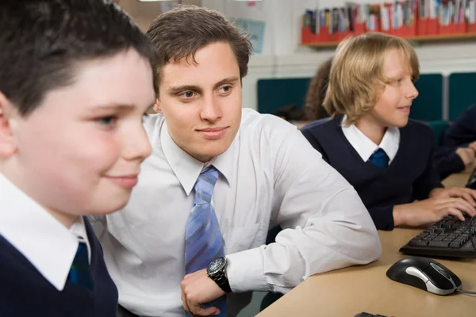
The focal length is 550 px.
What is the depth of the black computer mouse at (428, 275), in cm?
101.4
